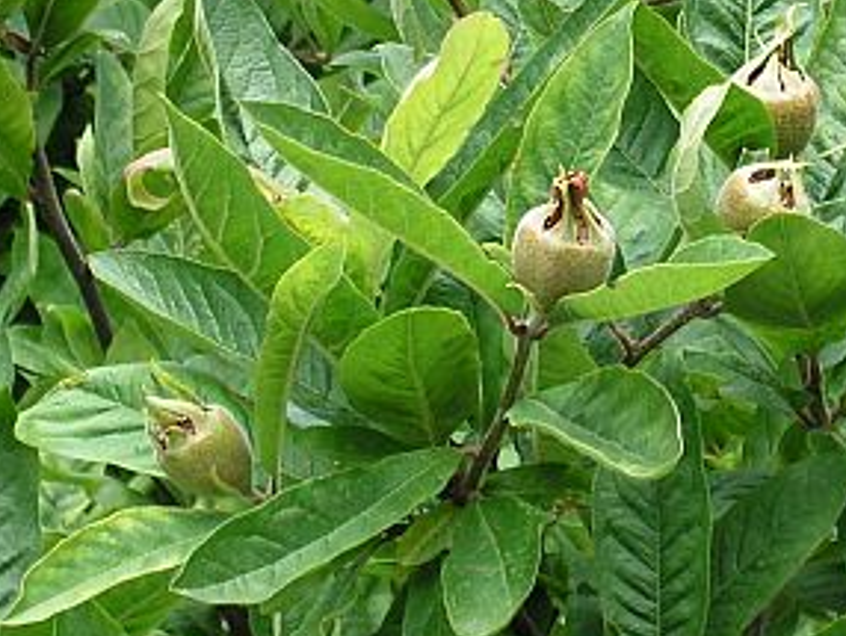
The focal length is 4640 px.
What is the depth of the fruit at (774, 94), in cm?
140.0
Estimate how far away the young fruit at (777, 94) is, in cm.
140.0
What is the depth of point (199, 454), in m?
1.48
